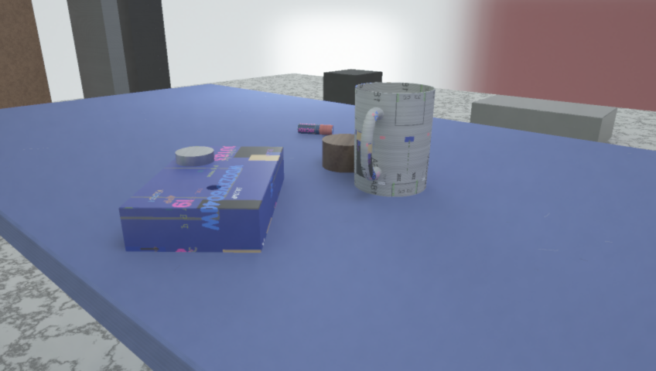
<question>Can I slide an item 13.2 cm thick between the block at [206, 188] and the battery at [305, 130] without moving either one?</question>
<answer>yes</answer>
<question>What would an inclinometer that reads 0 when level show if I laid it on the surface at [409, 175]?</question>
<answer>89 deg</answer>
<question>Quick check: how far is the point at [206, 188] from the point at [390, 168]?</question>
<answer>16.5 cm</answer>
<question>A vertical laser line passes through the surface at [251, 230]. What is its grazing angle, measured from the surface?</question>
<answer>0 deg</answer>
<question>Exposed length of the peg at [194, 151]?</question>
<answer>0.9 cm</answer>
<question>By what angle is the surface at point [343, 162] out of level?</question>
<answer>90 deg</answer>
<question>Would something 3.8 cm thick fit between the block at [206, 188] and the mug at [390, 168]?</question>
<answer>yes</answer>
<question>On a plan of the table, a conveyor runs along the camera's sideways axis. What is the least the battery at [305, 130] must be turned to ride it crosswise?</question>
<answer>78 deg</answer>
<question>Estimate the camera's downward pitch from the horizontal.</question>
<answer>20 deg</answer>
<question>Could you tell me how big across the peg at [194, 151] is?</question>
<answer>3.4 cm</answer>
